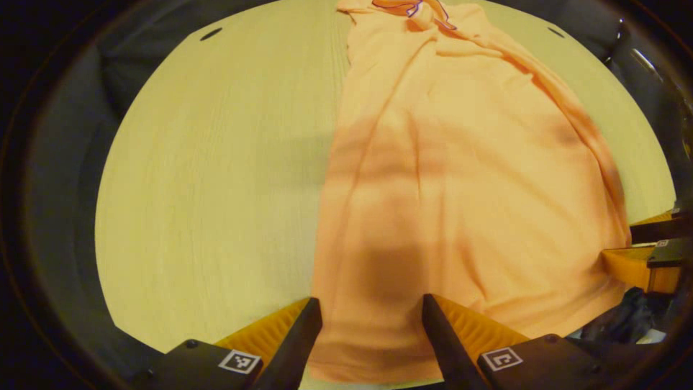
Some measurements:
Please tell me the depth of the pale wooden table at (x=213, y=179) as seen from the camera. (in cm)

18.8 centimeters

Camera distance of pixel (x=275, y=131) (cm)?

19.4 centimeters

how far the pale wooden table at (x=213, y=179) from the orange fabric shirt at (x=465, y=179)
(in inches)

8.5 inches

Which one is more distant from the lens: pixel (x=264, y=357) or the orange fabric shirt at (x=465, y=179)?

the orange fabric shirt at (x=465, y=179)

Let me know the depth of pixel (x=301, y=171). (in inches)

7.0 inches

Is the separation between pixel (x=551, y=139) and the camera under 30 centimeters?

yes

